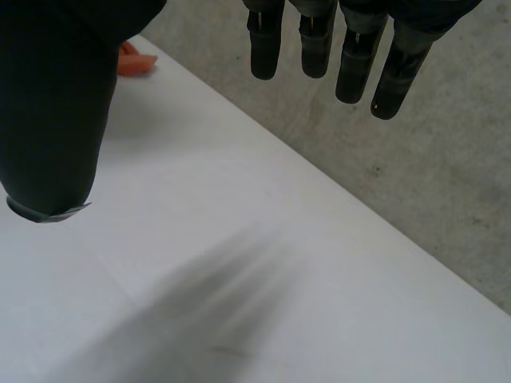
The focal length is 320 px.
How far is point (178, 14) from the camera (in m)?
0.825
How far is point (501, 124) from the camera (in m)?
0.534
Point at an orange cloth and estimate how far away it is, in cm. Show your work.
Pixel: (136, 57)
Endpoints: (127, 77), (139, 52)
Size in pixels = sqrt((139 - 127)^2 + (77 - 52)^2) = 28 px
Real size ≈ 5.5 cm
Depth = focal length * real size / size in pixels = 320 * 5.5 / 28 = 62.9 cm
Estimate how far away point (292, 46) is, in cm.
68.9
